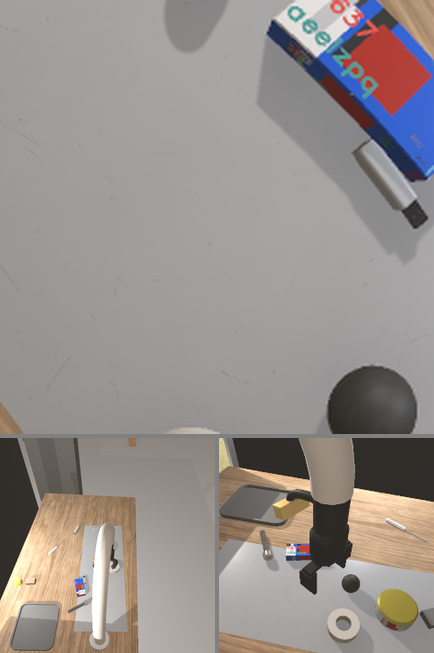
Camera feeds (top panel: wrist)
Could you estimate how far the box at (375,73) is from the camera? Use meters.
Estimated at 0.197 m.
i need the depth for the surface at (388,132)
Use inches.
Looks like 7.8 in.
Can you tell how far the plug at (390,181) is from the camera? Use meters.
Approximately 0.206 m.
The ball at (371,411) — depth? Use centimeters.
It's about 18.0 cm away.
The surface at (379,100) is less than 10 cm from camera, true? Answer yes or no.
no
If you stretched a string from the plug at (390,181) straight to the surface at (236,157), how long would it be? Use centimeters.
Close to 7.0 cm.
